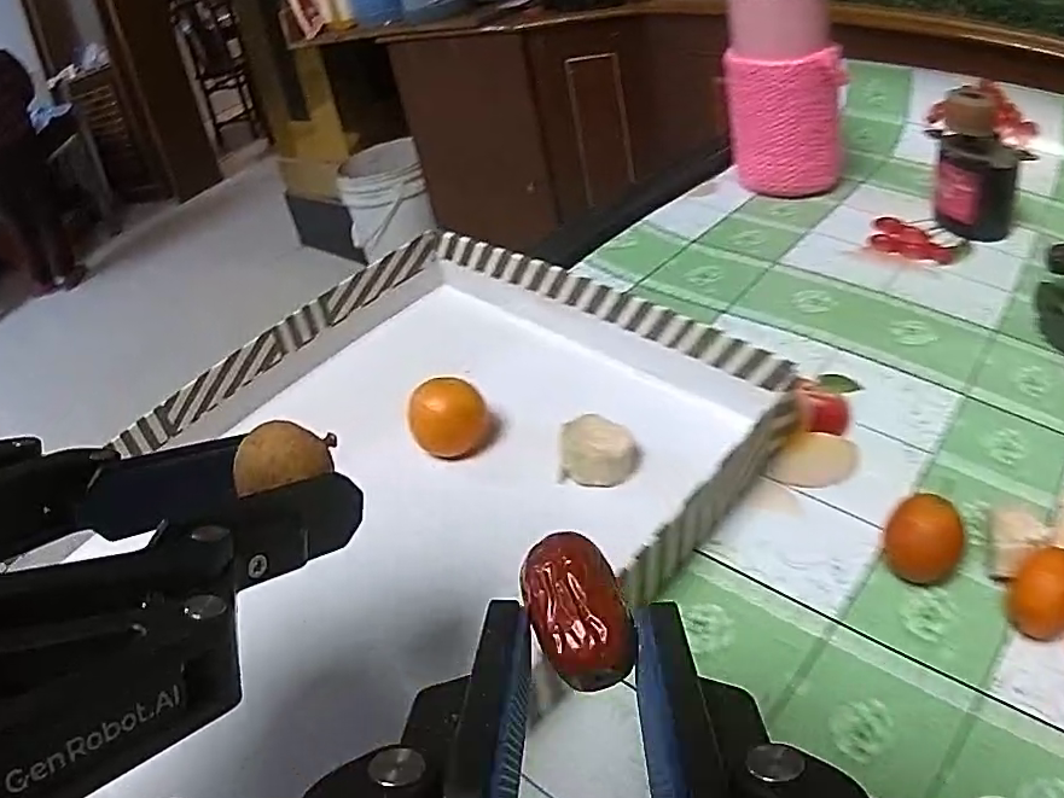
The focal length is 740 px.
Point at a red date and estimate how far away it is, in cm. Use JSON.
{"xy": [580, 623], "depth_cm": 11.4}
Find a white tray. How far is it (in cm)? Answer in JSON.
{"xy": [352, 634], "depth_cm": 25.6}
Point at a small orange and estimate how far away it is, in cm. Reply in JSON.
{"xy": [1050, 590], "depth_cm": 20.2}
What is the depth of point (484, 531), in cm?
28.6
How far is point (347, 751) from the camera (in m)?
0.220
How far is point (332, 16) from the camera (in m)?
1.635
